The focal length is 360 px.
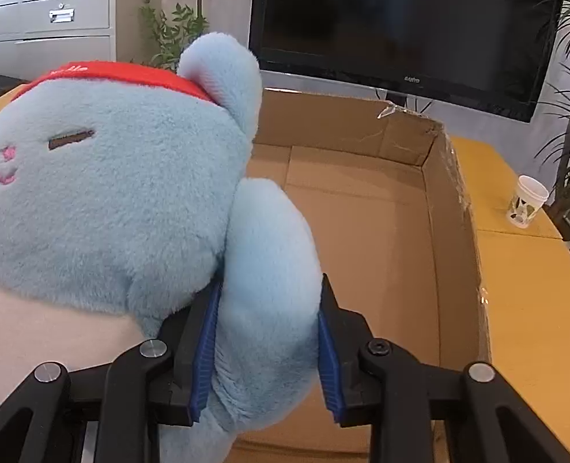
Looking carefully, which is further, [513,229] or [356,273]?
[513,229]

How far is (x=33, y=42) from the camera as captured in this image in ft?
2.812

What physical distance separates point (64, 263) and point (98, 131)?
43 millimetres

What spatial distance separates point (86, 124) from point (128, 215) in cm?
3.7

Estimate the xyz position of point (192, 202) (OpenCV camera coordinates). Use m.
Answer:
(-0.027, -0.008, 0.100)

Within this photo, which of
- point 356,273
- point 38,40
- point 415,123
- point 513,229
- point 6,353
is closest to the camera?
point 6,353

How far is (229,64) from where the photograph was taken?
0.117m

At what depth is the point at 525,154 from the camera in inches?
50.57

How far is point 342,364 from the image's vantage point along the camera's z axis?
79mm

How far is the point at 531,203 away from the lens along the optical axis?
53.6cm

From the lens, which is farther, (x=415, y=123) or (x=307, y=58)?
(x=307, y=58)

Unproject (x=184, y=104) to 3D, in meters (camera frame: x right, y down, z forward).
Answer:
(-0.034, -0.042, 0.110)

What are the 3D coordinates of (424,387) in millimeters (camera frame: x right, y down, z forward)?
(30, 35, 68)

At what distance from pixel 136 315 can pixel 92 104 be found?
0.072m

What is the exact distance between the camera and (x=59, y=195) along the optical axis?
89 millimetres

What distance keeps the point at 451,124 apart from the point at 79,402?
143.5 centimetres

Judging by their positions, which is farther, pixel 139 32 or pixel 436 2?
pixel 139 32

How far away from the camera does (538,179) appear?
1.336 meters

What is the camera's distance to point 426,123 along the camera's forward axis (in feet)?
1.257

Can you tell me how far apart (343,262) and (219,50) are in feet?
0.857

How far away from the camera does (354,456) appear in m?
0.217

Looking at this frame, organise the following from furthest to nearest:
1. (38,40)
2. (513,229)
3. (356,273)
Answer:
(38,40), (513,229), (356,273)

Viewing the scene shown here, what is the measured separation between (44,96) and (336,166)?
35.5 centimetres
